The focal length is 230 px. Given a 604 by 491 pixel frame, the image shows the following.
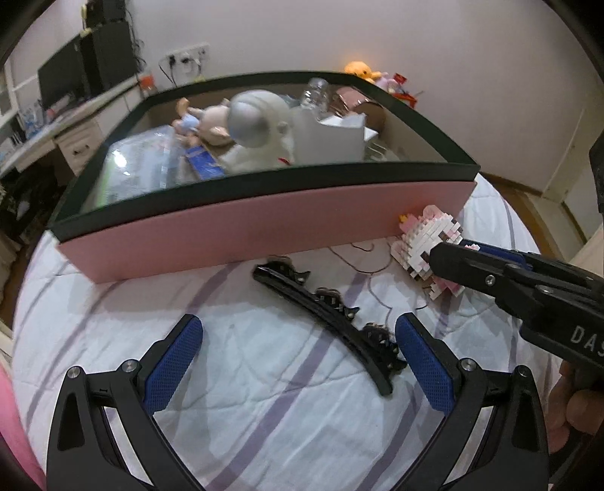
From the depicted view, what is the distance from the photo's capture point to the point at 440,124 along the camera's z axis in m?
1.17

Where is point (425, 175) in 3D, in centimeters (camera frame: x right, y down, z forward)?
(7.2, -4.0, 11.0)

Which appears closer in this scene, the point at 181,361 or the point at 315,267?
the point at 181,361

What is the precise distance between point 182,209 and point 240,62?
124.5 cm

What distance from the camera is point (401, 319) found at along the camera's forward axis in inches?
3.95

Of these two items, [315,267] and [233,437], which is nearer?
[233,437]

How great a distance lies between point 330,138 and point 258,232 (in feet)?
0.25

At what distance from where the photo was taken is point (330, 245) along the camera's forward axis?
0.14 metres

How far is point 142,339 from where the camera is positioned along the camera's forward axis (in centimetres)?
10.1

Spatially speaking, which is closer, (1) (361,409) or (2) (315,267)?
(1) (361,409)

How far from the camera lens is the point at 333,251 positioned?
141 mm

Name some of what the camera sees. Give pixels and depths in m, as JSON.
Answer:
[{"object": "long black hair clip", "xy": [332, 314], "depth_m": 0.110}, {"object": "striped bedspread", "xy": [264, 397], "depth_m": 0.091}]

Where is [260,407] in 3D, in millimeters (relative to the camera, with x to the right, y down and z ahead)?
(-16, 72, 88)

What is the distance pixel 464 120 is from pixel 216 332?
1.83 meters

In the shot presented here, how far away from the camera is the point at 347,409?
0.09 m

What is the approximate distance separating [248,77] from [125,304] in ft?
0.91

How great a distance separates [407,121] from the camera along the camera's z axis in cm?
17.7

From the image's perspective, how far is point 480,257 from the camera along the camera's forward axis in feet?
0.27
